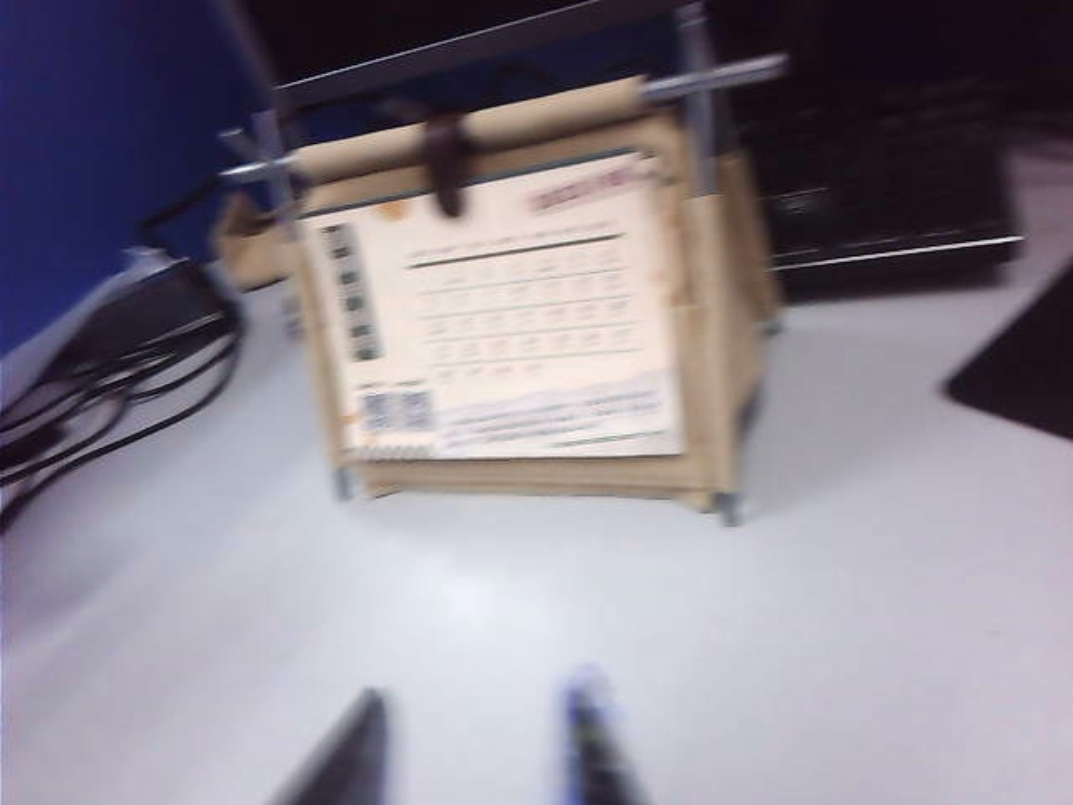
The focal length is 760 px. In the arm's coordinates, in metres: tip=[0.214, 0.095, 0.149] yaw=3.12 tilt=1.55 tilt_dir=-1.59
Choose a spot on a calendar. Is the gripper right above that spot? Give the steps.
Calendar: at (500, 331)
Where the gripper would land: below the picture
Gap right in the picture ≈ -0.032 m
Gap up in the picture ≈ 0.216 m
Picture right, in the arm's axes = (cos(yaw), sin(yaw)) = (cos(3.12), sin(3.12)) = (-1.000, 0.022)
Picture up, in the arm's axes = (-sin(yaw), cos(yaw)) = (-0.022, -1.000)
Move = gap right * picture right + gap up * picture up = -0.032 * (-1.000, 0.022) + 0.216 * (-0.022, -1.000) = (0.027, -0.217) m
New position = tip + move = (0.214, 0.095) + (0.027, -0.217) = (0.241, -0.122) m
Length of the move = sqrt(0.027^2 + (-0.217)^2) = 0.219 m
Lined up (within 0.02 m)? 0.219 >= 0.02, so no
